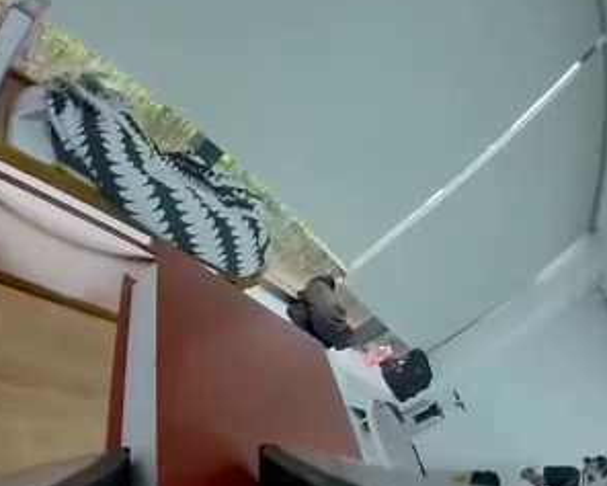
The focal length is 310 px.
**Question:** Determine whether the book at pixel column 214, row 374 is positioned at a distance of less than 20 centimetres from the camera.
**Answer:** yep

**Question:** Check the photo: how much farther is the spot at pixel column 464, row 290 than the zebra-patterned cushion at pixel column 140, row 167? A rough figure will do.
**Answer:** Looks like 176 centimetres.

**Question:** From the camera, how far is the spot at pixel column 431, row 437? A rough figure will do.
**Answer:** Estimated at 309 centimetres.

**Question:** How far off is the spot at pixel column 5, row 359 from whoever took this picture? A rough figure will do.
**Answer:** Approximately 26 centimetres.

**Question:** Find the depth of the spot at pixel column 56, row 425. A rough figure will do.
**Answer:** Looks like 26 centimetres.

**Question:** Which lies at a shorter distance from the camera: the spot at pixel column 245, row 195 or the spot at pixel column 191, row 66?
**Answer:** Closer: the spot at pixel column 245, row 195

